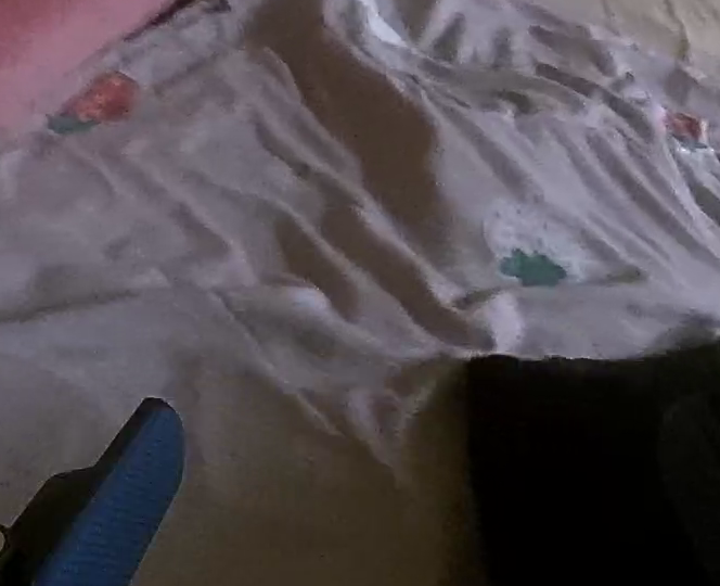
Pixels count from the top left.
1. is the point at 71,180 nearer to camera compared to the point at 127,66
Yes
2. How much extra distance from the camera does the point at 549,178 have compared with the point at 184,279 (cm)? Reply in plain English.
Depth difference is 8.6 cm.
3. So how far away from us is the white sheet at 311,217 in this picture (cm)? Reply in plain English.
The white sheet at 311,217 sits about 35.8 cm away.
